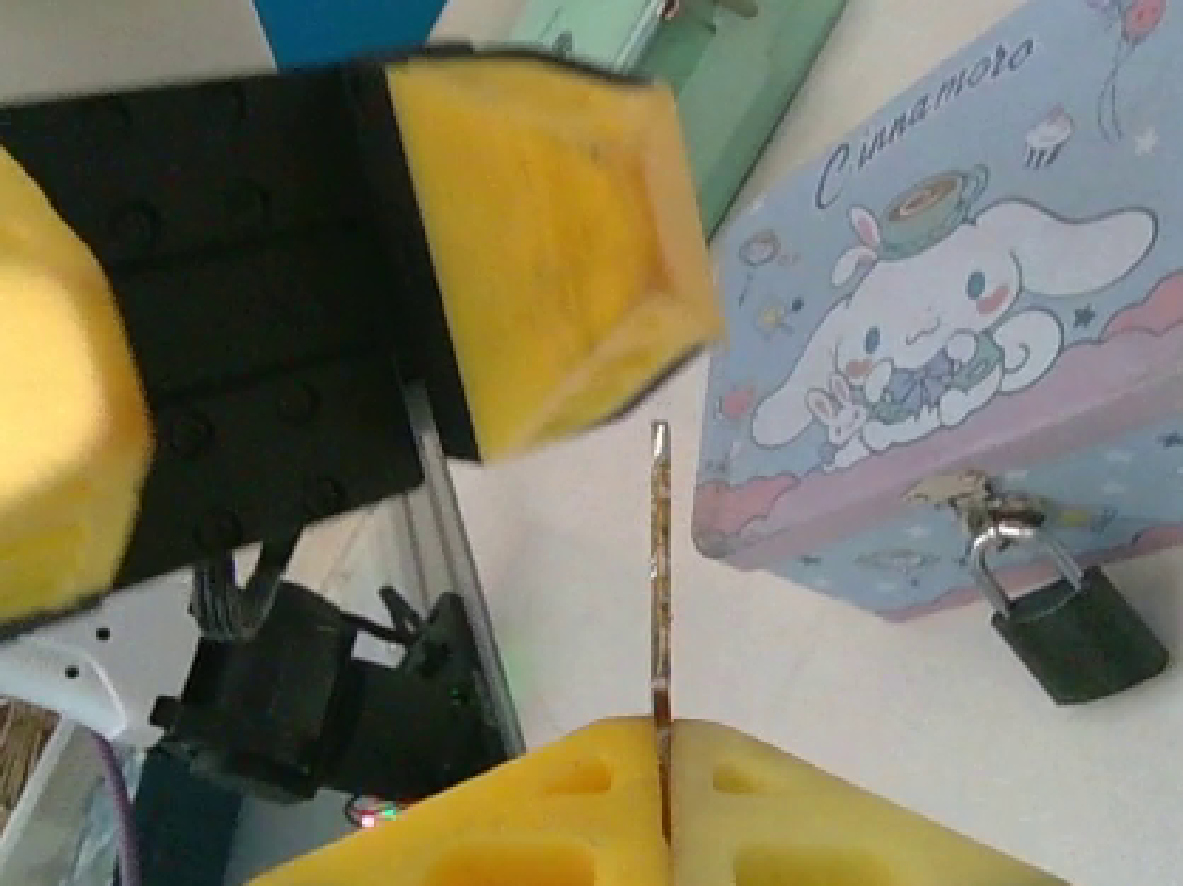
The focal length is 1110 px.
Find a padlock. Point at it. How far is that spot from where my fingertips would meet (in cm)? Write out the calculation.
Where the fingertips would meet: pixel (666, 778), depth ≈ 9.4 cm
Padlock: pixel (1074, 632), depth ≈ 26.8 cm
Forward = object depth - fingertip depth = 26.8 - 9.4 = 17.4 cm
Right of the fingertips ≈ 10.2 cm
Down from the fingertips ≈ 2.9 cm
Straight-line distance = √(forward² + right² + down²) = √(17.4² + 10.2² + 2.9²) = 20.4 cm
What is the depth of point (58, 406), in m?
0.083
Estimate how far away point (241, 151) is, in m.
0.160
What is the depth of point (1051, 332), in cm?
24.3
